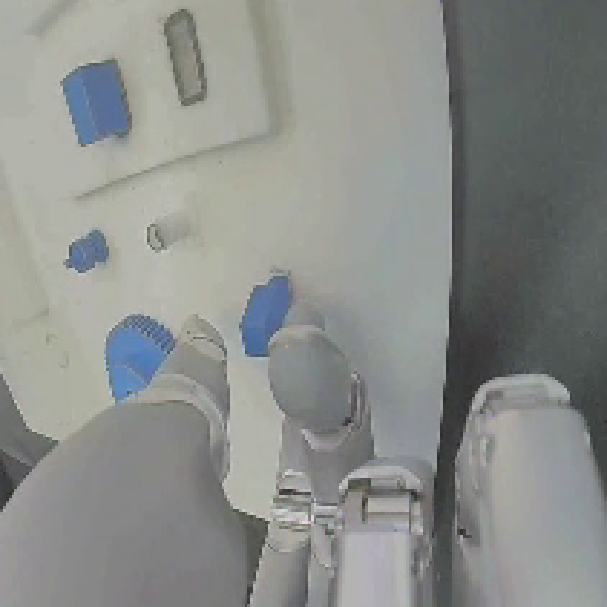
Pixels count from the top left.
Query: How far does the camera sit from the spot at pixel (418, 116)?
A) 1.4 inches B) 2.4 inches C) 7.5 inches D) 4.3 inches
Result: D) 4.3 inches
Query: Tell me the distance from the viewpoint to the spot at pixel (522, 133).
A) 4.1 inches B) 8.1 inches
Result: A) 4.1 inches
Query: Which is closer to where the photo was taken from, the spot at pixel (10, 263) or the spot at pixel (384, 76)?
A) the spot at pixel (10, 263) B) the spot at pixel (384, 76)
Result: B) the spot at pixel (384, 76)
Query: distance camera the spot at pixel (263, 323)
A) 8.0 inches B) 5.2 inches
Result: B) 5.2 inches
Query: How much distance lies between the spot at pixel (384, 76) and the spot at pixel (10, 263), point to point?
A) 8.9 inches B) 1.6 inches C) 5.1 inches D) 2.9 inches
Result: A) 8.9 inches
Query: Work out how far the spot at pixel (263, 323) is from the spot at pixel (573, 338).
A) 8.7 inches B) 4.1 inches C) 0.9 inches D) 1.9 inches
Result: B) 4.1 inches
Query: Looking at this photo, what's the depth of the spot at pixel (573, 338)?
A) 8.7 inches B) 4.5 inches
Result: B) 4.5 inches
